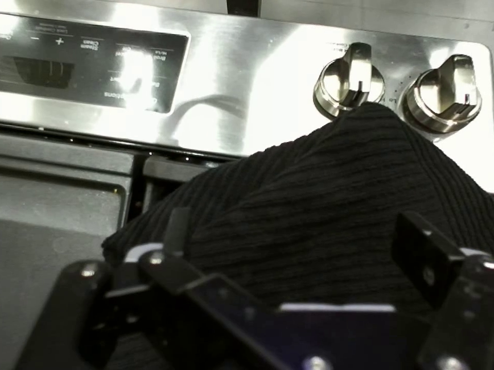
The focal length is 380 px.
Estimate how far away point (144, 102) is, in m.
0.31
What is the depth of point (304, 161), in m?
0.23
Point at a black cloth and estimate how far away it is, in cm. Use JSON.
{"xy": [296, 206], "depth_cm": 21.8}
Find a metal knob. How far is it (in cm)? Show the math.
Pixel: (442, 98)
Edge pixels: (431, 70), (464, 125)
Size in pixels = sqrt((464 - 431)^2 + (125 - 70)^2) = 64 px
True size: about 4.9 cm
Depth = focal length * true size / size in pixels = 380 * 4.9 / 64 = 29.1 cm
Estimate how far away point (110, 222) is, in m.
0.27
